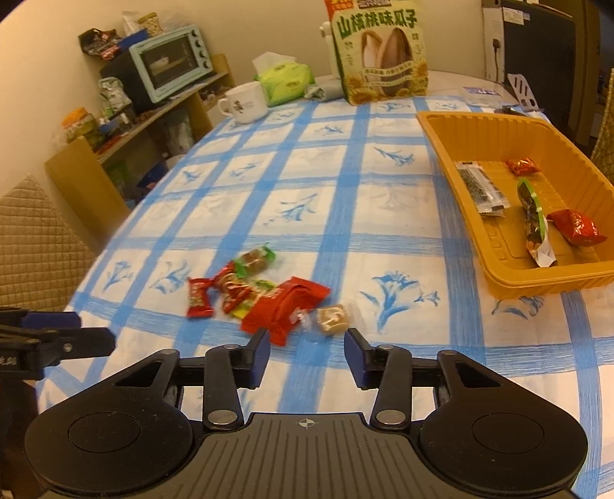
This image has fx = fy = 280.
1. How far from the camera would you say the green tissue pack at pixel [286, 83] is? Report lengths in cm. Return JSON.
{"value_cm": 61.6}
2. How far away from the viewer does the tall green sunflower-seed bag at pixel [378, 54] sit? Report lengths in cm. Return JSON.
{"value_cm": 45.0}
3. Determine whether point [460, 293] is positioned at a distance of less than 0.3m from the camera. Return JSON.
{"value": true}
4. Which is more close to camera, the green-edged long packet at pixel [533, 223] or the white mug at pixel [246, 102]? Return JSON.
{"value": "green-edged long packet"}
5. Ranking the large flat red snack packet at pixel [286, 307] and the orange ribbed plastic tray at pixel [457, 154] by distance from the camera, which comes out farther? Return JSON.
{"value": "orange ribbed plastic tray"}
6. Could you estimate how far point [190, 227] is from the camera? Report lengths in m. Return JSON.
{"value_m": 0.370}
